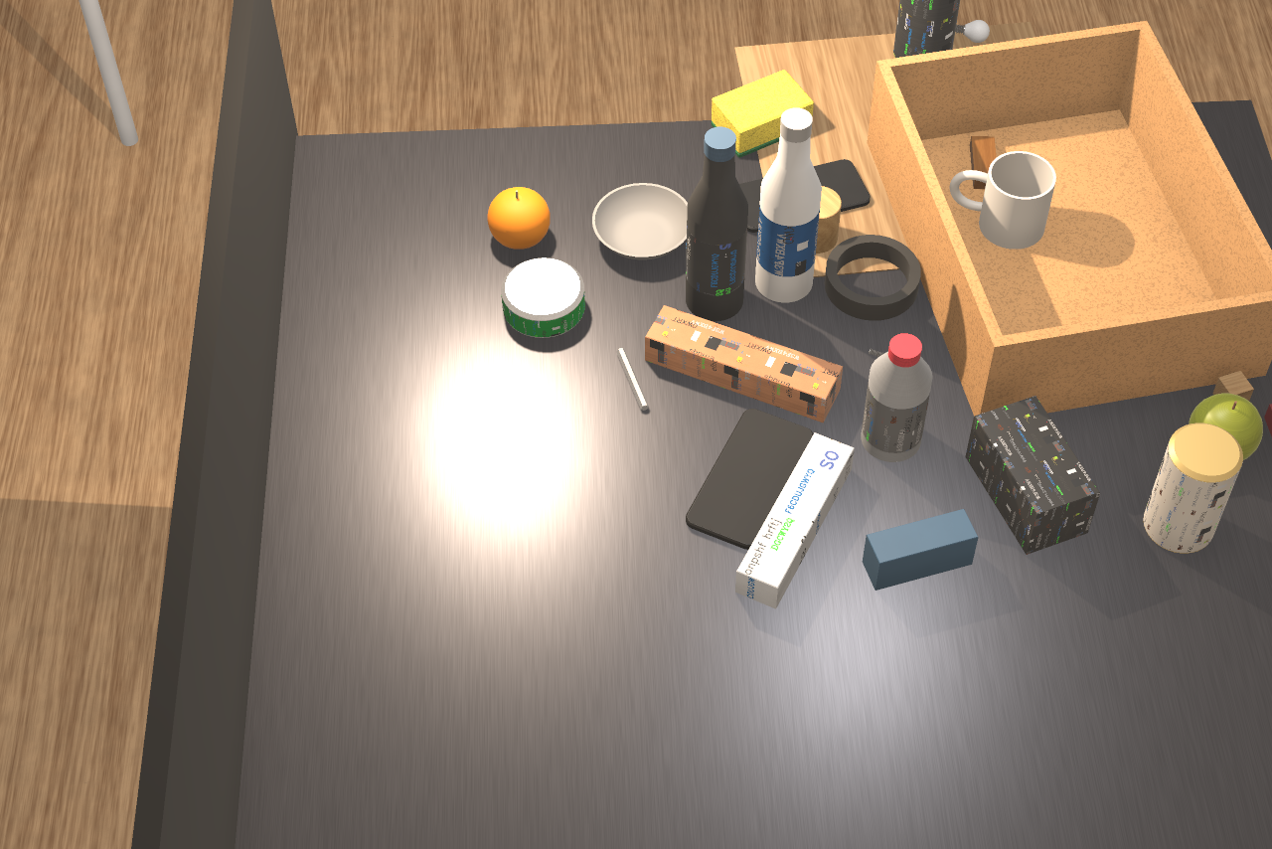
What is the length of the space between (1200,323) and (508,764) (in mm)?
775

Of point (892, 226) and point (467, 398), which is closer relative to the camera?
point (467, 398)

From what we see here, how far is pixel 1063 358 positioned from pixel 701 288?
1.202 ft

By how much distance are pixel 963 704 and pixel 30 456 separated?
164.3 cm

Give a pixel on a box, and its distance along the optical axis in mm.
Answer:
[794, 521], 1812 mm

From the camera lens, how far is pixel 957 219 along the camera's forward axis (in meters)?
2.085

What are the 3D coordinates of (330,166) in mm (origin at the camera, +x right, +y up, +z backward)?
(-335, 283, -2147)

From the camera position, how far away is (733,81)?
3335 millimetres

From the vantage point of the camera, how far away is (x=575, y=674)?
5.766 ft

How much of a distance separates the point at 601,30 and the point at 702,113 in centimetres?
27.1

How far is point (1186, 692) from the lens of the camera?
1.741m

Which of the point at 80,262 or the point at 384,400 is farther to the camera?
the point at 80,262

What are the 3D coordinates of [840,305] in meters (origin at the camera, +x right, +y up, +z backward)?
(0.209, 0.122, -2.008)

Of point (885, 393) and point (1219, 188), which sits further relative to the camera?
point (1219, 188)

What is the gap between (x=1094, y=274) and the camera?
203.5 cm

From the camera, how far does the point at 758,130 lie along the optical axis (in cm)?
212.9

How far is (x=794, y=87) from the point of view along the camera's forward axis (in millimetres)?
2155

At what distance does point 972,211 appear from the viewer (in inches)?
82.35
